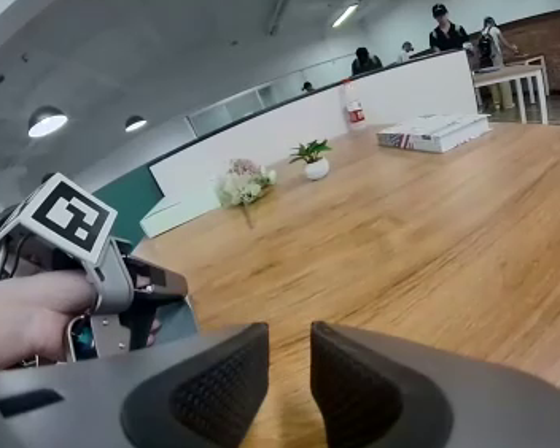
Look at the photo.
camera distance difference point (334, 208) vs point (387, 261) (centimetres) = 15.1
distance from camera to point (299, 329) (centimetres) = 19.8
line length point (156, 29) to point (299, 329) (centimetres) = 480.4
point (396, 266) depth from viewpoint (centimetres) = 21.5
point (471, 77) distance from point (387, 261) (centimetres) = 150.9
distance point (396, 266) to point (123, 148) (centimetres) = 590.6
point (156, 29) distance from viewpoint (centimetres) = 301.6
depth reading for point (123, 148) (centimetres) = 461.5
